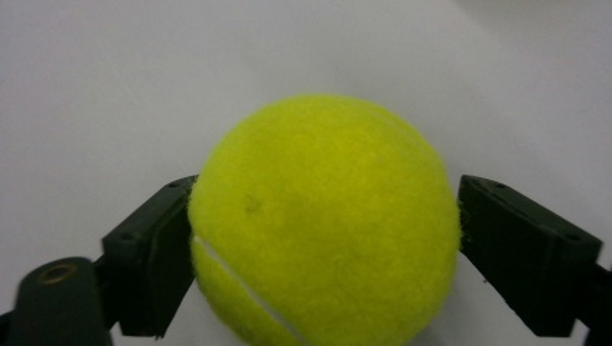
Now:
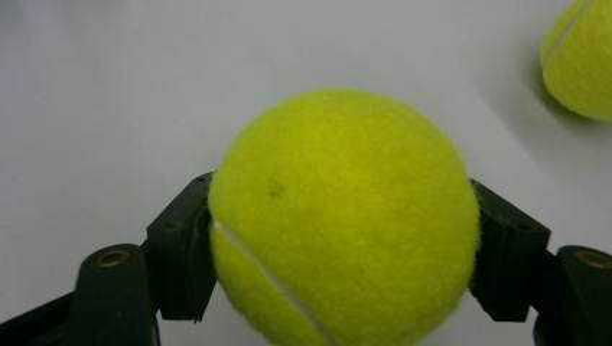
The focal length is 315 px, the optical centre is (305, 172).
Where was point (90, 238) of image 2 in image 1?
out of view
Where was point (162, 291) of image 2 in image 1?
on the gripper
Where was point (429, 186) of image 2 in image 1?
moved
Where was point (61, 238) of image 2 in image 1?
out of view
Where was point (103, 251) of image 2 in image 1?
on the gripper
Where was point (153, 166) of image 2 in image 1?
[16, 75]
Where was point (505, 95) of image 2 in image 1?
out of view
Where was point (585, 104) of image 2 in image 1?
out of view
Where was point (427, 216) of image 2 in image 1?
moved
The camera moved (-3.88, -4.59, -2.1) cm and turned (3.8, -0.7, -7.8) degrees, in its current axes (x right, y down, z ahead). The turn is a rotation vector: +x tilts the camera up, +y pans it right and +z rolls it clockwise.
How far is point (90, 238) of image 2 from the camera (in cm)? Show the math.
Match in image 1: out of view, so can't triangulate
Depth ≈ 14.8 cm
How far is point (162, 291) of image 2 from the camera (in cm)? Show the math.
Match in image 1: it moves with the camera, so can't triangulate
Depth ≈ 7.0 cm
